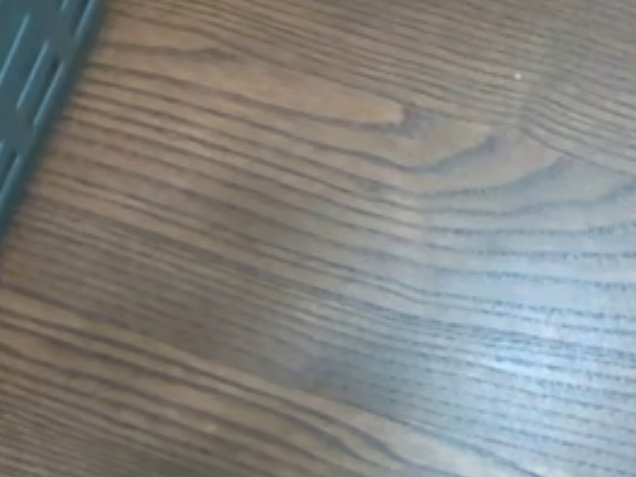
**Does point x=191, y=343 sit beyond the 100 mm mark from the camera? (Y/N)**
Y

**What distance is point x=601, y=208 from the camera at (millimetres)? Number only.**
314

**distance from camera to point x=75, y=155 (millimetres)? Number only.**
320

